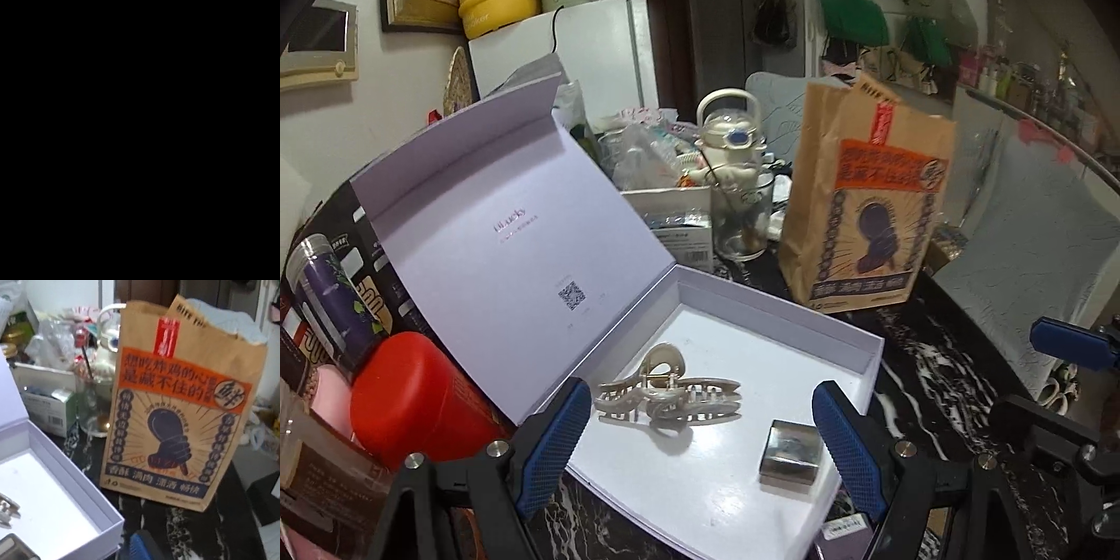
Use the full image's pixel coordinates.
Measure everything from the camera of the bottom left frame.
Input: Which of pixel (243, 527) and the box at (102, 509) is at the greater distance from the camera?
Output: pixel (243, 527)
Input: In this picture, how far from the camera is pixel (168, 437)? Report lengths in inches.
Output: 12.0 in
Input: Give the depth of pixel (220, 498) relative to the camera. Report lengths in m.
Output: 0.383 m
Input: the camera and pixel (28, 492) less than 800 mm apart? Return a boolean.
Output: true
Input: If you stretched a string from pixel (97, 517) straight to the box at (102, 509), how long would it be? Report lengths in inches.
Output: 0.9 in
